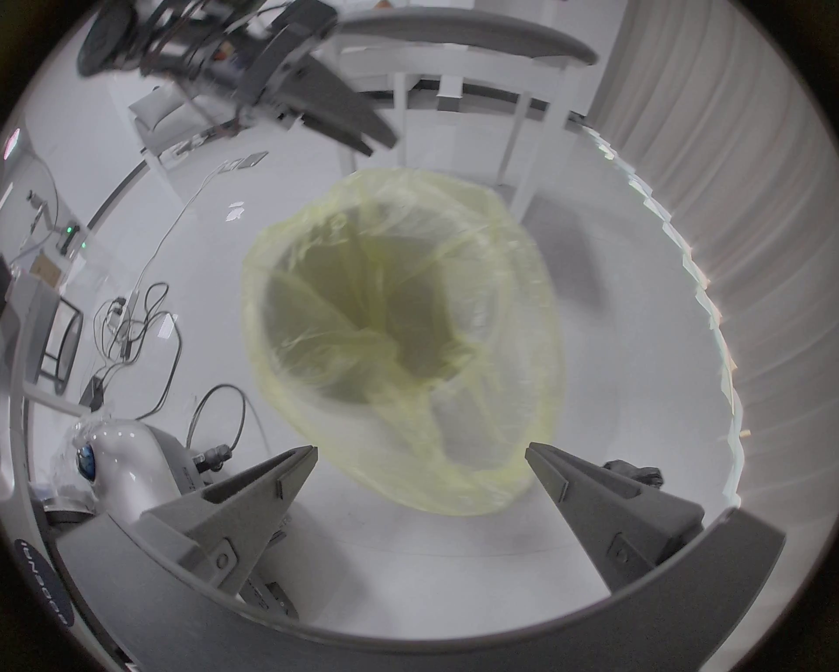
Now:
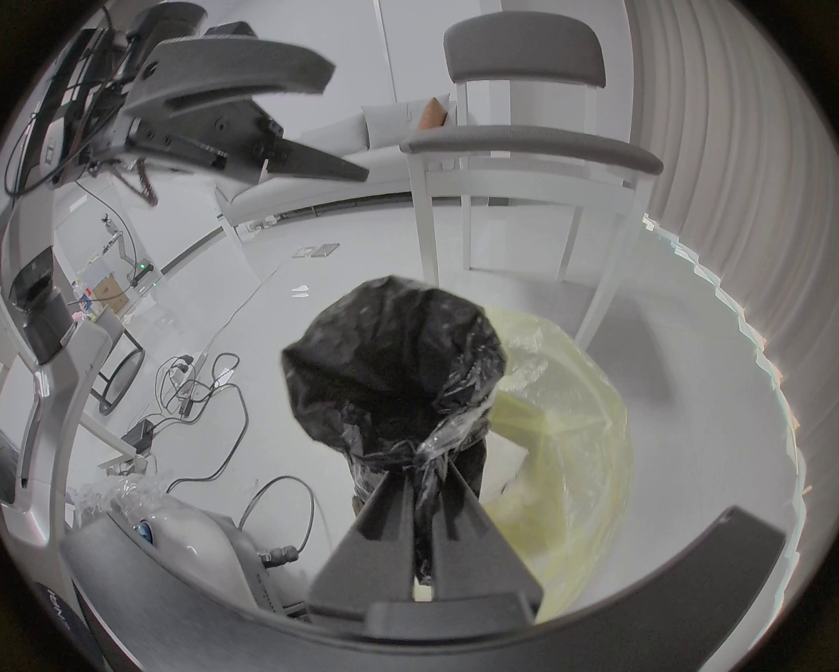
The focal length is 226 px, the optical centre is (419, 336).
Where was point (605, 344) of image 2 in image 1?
[537, 245]
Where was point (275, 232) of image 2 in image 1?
[200, 153]
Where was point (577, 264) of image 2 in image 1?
[520, 172]
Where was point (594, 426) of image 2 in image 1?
[485, 277]
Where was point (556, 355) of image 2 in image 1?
[449, 210]
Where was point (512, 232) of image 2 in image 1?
[456, 136]
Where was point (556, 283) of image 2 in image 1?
[494, 186]
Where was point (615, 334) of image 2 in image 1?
[548, 238]
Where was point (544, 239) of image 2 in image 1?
[490, 145]
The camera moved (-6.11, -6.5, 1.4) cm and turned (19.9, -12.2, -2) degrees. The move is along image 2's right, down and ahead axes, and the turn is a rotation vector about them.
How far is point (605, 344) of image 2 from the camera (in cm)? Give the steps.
Match in image 1: (537, 245)
Lens distortion: too large to triangulate
Depth by eye ≈ 49.7 cm
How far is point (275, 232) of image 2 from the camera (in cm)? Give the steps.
Match in image 1: (200, 153)
Lens distortion: too large to triangulate
Depth by eye ≈ 166.7 cm
